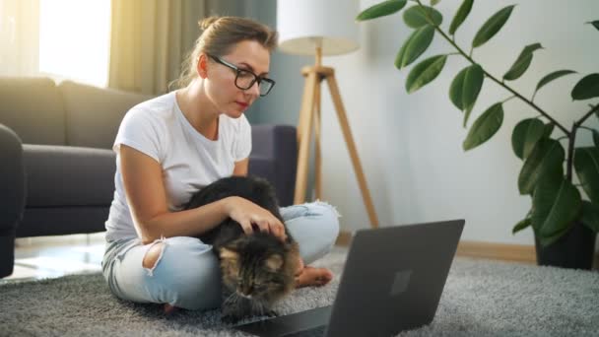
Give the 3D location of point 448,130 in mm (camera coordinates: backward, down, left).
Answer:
(-2889, -209, -823)

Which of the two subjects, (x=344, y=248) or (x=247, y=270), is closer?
(x=247, y=270)

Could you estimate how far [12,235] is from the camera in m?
1.63

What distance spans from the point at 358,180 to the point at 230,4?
1.79 meters

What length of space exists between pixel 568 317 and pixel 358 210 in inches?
78.5

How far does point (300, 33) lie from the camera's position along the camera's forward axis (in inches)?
113

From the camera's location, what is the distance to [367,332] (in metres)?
1.05

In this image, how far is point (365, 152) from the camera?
10.7ft

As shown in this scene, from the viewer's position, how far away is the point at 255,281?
1081 millimetres

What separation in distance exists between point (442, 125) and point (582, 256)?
3.32 ft

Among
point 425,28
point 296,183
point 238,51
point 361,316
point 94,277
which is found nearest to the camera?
point 361,316

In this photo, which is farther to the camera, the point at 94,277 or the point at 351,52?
the point at 351,52

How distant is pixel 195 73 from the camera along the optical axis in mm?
1535

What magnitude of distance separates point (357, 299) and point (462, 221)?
0.31m

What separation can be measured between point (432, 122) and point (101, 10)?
215 cm

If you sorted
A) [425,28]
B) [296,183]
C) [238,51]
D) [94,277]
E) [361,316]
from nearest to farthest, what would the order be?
1. [361,316]
2. [238,51]
3. [94,277]
4. [425,28]
5. [296,183]

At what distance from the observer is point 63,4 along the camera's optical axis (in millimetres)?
3168

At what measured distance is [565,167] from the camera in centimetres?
245

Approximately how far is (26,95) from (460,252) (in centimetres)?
240

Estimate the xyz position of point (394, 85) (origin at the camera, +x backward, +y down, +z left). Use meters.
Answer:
(-3.13, -0.50, -0.57)

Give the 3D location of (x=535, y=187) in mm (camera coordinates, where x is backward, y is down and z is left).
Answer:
(-2066, 76, -931)

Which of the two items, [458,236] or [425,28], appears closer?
[458,236]

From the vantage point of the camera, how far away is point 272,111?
393cm
